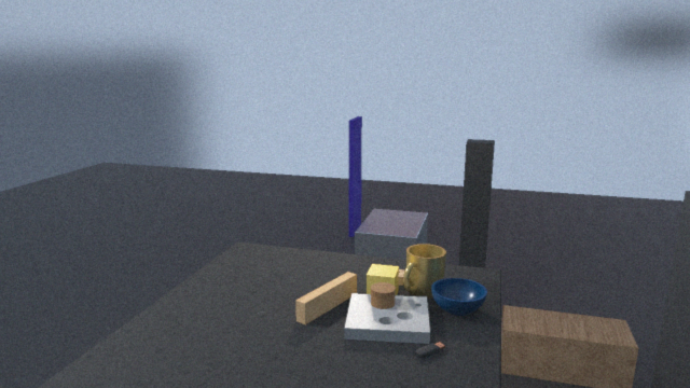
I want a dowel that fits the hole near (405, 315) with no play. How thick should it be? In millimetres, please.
26
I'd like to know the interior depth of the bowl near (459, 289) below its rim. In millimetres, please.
34
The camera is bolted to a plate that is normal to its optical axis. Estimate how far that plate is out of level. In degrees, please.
75
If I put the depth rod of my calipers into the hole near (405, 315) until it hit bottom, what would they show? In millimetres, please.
9
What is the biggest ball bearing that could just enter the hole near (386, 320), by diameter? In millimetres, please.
24
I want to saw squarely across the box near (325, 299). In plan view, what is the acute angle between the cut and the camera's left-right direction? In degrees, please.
37
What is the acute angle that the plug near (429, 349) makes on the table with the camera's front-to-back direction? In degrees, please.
56
